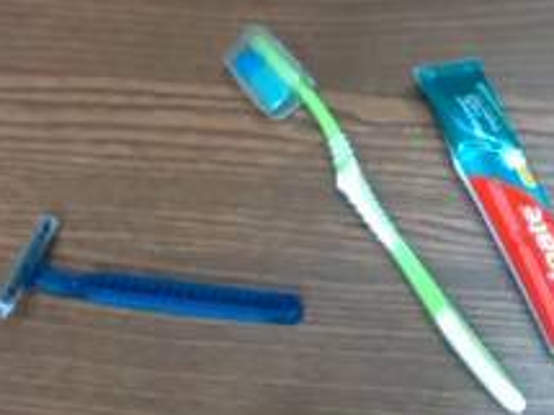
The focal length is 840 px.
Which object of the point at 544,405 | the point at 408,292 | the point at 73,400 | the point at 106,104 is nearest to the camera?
the point at 544,405

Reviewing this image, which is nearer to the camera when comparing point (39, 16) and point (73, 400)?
point (73, 400)

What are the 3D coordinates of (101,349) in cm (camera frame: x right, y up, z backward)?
(-6.5, -5.5, -35.2)

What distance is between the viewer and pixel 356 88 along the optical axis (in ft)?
1.15

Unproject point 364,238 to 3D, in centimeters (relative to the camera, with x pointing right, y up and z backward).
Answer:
(3.6, -1.2, -33.7)

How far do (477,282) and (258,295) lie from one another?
0.09m

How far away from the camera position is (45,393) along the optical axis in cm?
35.3

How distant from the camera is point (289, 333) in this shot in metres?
0.34

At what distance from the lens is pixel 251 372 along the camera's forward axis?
336 mm

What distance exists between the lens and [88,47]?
0.38 meters

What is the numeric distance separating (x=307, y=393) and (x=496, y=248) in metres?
0.09

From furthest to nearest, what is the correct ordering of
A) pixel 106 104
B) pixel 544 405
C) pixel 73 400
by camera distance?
pixel 106 104 → pixel 73 400 → pixel 544 405

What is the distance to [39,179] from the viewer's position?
37.3 cm

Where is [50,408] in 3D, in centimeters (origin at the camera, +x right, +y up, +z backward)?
(-8.4, -7.7, -35.1)

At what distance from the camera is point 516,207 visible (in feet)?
1.01

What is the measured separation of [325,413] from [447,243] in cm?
8.1

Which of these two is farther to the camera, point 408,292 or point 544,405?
point 408,292

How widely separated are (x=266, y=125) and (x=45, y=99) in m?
0.09

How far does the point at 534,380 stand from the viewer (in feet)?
1.02

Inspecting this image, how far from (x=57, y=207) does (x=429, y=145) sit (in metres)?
0.15

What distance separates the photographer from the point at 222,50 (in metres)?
0.37
